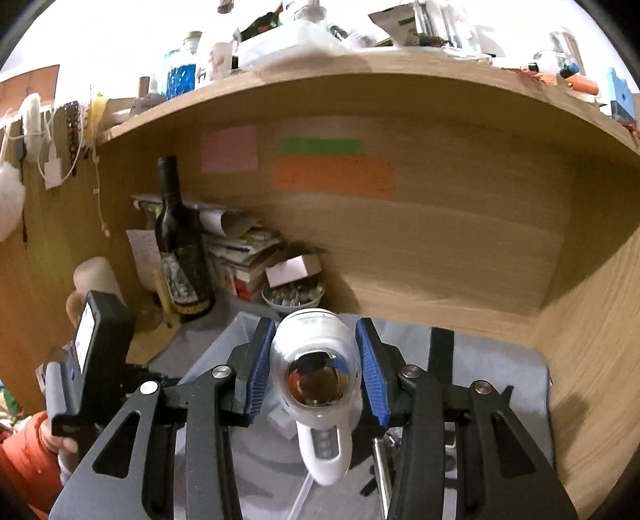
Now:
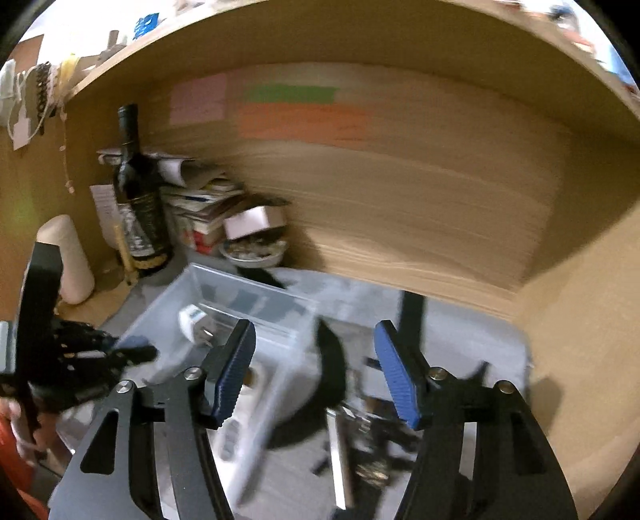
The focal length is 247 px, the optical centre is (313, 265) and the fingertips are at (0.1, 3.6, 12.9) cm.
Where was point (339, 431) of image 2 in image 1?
[382, 455]
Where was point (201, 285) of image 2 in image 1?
[247, 332]
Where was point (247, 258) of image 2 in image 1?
[288, 304]
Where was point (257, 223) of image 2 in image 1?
[296, 271]
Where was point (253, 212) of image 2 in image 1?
[291, 261]
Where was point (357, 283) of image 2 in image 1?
[391, 322]
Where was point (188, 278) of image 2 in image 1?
[237, 326]
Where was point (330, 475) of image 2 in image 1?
[376, 495]
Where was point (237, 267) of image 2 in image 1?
[279, 312]
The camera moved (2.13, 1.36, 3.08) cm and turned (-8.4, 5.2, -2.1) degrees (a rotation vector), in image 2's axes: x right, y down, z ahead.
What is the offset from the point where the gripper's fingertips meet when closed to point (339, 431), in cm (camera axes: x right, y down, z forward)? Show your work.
Match in image 1: (382, 455)
Lens distortion: too large to triangulate
Depth ≈ 19.3 cm
Right of the camera ≈ 2.3 cm
Down from the camera ≈ 15.6 cm
From the fingertips = (right, down, depth) - fingertips = (2.3, 15.6, 19.3) - (0.1, 3.6, 12.9) = (2.2, 12.0, 6.4) cm
Between the fingers? no
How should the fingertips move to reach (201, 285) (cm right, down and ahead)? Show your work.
Match in image 1: (247, 332)
Lens distortion: too large to triangulate
Depth ≈ 28.9 cm
Right of the camera ≈ -14.3 cm
Down from the camera ≈ 2.6 cm
From the fingertips = (right, down, depth) - fingertips = (-14.3, 2.6, 28.9) - (0.1, 3.6, 12.9) = (-14.4, -1.0, 16.0) cm
Between the fingers? no
